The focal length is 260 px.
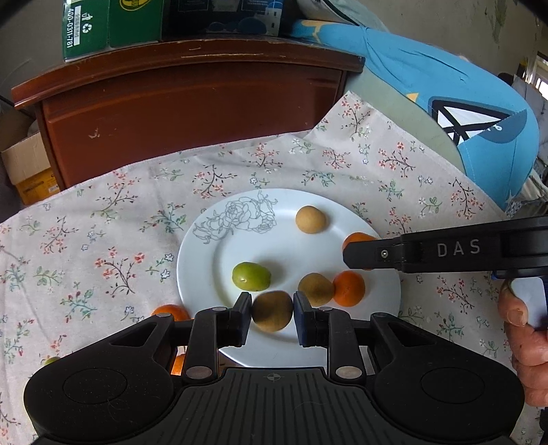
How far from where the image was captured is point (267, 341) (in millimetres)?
176

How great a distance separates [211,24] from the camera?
37.2 centimetres

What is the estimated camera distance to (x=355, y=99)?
0.327 meters

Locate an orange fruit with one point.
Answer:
[358, 237]

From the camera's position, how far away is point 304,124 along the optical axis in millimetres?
395

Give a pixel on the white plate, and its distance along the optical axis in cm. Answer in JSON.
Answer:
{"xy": [202, 260], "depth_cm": 21.4}

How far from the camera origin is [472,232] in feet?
0.256

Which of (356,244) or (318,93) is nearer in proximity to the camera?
(356,244)

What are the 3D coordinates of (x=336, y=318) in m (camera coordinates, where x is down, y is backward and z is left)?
(0.032, -0.095, -0.024)

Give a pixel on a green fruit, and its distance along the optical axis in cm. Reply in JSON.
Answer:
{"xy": [251, 276], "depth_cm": 19.7}

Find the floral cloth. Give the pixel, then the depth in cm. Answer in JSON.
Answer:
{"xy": [103, 223], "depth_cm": 23.4}

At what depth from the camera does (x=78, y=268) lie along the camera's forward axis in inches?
7.69

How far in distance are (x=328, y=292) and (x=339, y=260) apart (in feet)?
0.184

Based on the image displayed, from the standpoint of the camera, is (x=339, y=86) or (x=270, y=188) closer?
(x=270, y=188)

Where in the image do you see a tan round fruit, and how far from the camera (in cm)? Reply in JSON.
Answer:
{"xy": [310, 219], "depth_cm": 24.8}

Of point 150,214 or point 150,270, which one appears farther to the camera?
point 150,214

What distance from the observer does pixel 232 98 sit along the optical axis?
0.987 ft

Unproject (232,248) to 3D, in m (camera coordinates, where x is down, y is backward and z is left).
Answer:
(0.011, -0.236, 0.040)

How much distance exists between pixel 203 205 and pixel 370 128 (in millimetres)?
279

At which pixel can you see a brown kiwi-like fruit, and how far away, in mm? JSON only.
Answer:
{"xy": [272, 310], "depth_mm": 135}

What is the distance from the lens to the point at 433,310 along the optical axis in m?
0.218

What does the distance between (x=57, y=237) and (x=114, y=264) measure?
9.7 centimetres

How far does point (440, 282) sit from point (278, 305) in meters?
0.218
